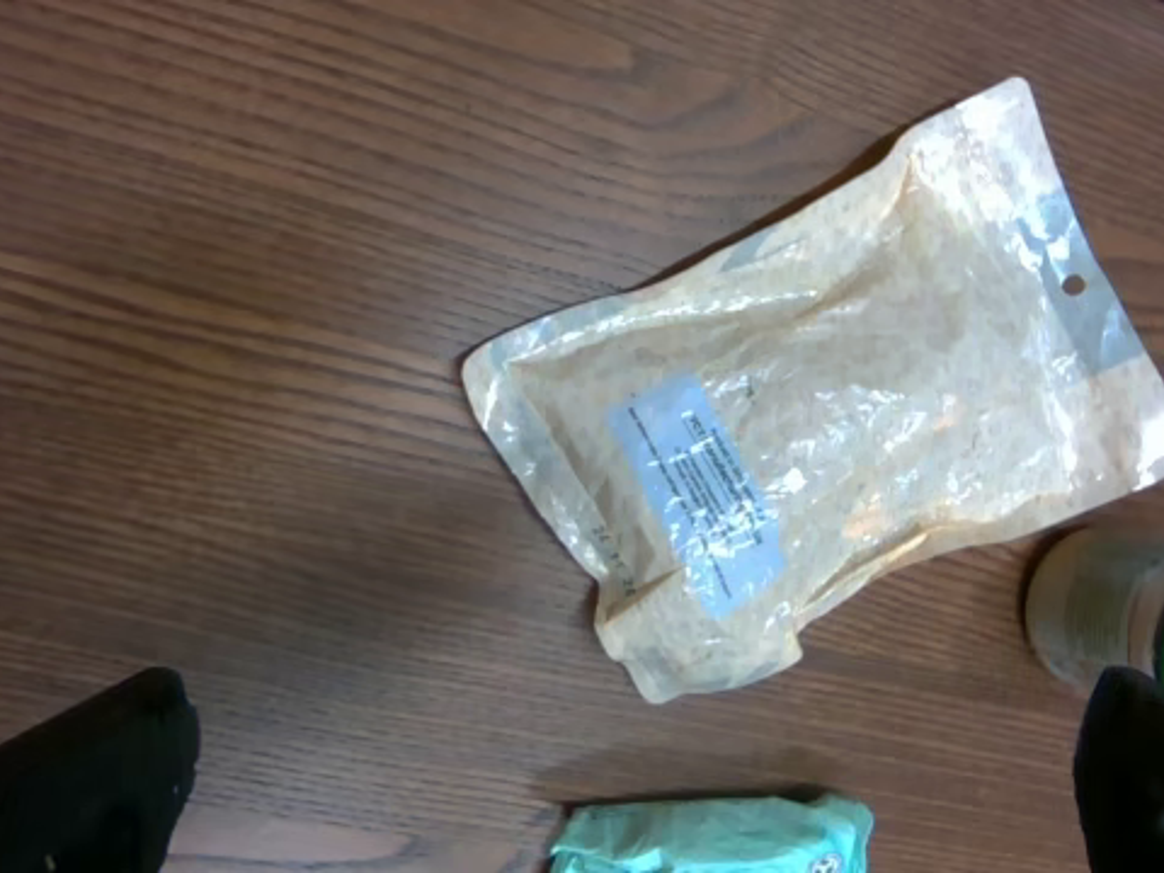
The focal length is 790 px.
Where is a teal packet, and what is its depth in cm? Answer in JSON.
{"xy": [765, 835], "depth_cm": 27.6}
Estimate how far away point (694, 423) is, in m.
0.259
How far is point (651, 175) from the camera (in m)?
0.276
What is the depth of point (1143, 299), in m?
0.326
